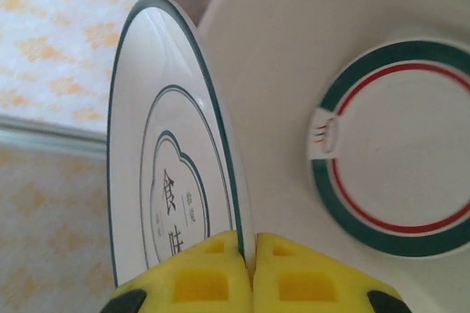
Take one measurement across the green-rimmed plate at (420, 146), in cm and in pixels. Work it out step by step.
Physical size ≈ 17.3 cm
Opposite edges: (390, 43), (451, 251)
Apparent size = √((451 - 390)² + (251 - 43)²) = 217 px
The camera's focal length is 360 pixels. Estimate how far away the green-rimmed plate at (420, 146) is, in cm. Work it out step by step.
Depth = focal length × physical size / apparent size = 360 × 17.3 / 217 = 28.7 cm
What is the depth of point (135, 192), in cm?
19.1
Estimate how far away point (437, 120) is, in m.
0.279
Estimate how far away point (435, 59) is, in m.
0.286
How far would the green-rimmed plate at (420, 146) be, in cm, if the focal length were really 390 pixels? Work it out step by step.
Depth = focal length × physical size / apparent size = 390 × 17.3 / 217 = 31.1 cm
